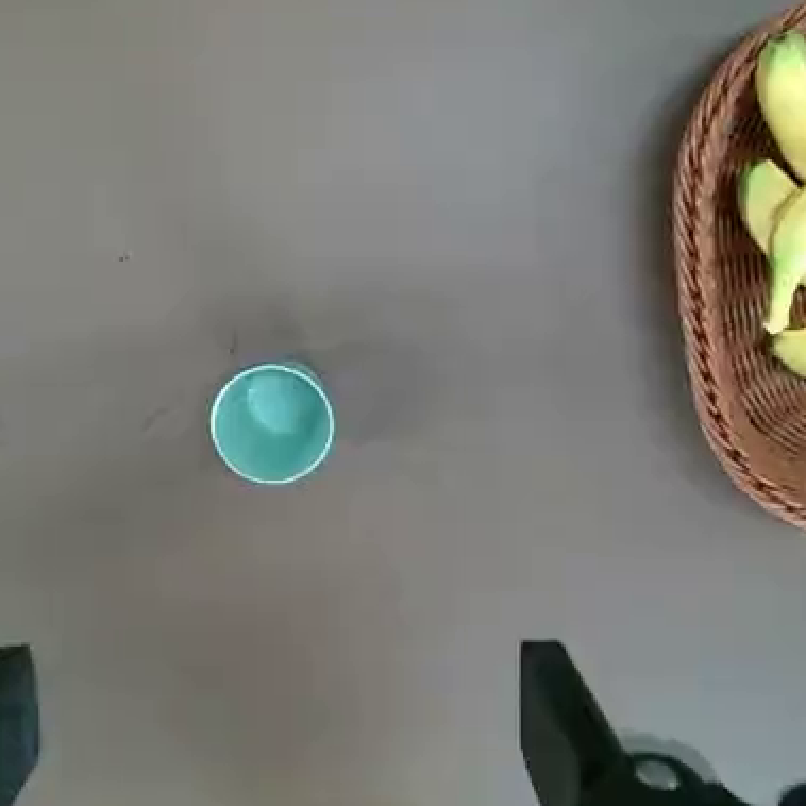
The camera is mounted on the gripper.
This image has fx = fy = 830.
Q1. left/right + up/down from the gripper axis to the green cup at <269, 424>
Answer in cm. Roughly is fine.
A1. left 4cm / down 4cm

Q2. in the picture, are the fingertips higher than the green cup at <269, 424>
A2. no

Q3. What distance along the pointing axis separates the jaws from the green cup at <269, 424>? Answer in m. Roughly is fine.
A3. 0.44m

